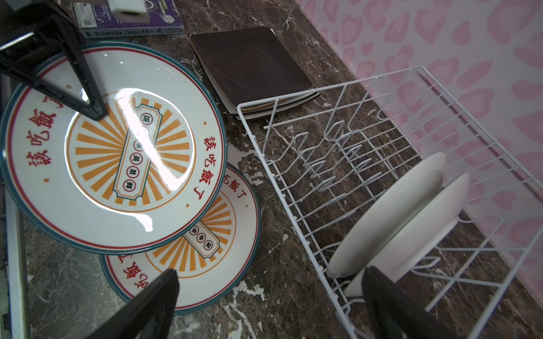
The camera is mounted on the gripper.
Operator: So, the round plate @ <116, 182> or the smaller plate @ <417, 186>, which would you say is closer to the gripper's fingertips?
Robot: the smaller plate
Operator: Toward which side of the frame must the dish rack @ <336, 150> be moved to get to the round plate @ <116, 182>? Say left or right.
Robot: left
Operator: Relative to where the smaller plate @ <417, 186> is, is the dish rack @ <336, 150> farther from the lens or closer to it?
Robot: farther
